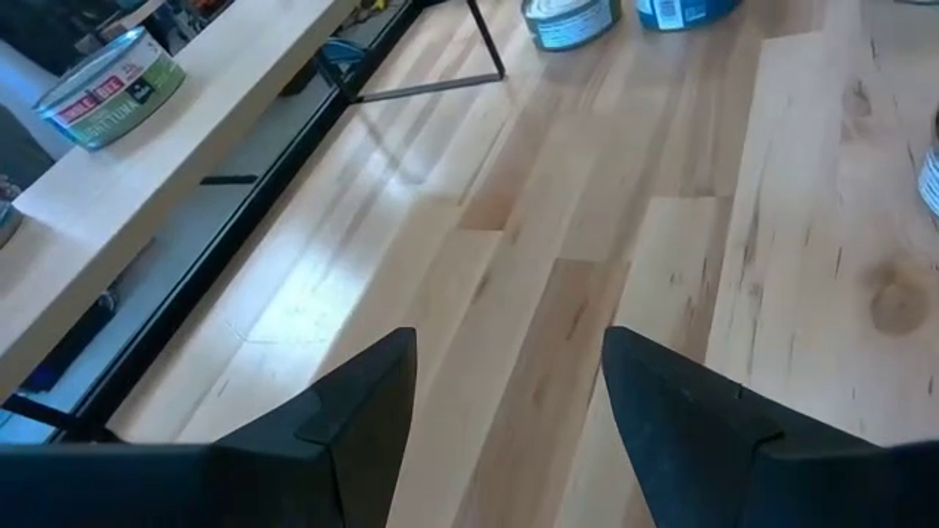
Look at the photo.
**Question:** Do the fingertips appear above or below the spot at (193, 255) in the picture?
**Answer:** below

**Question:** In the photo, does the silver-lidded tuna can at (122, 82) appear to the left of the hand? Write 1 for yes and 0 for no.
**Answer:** 1

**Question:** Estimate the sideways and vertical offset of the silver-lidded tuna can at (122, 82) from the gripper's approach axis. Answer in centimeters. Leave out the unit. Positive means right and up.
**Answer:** (-22.2, 6.4)

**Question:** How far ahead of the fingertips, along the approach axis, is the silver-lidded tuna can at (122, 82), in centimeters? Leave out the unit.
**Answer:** 20.7

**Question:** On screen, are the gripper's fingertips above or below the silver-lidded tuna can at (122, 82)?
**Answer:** below

